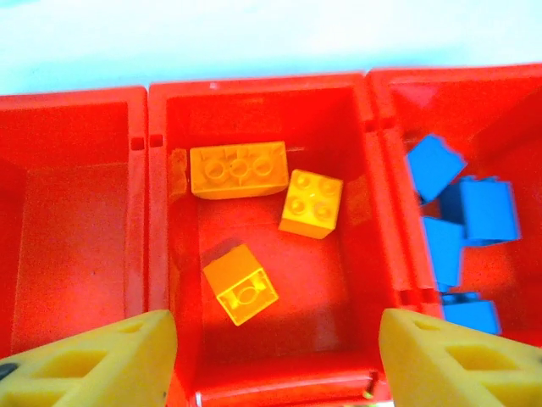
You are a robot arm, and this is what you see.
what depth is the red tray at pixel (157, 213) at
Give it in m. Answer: about 0.160 meters
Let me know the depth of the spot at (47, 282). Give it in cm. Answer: about 21.9 centimeters
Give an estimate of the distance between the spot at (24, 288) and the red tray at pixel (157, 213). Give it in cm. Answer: about 13.3 centimeters
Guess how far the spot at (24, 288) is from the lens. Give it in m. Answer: about 0.218 meters
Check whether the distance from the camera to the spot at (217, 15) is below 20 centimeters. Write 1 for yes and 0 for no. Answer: 0
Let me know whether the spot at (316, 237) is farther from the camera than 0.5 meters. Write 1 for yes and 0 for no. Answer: 0
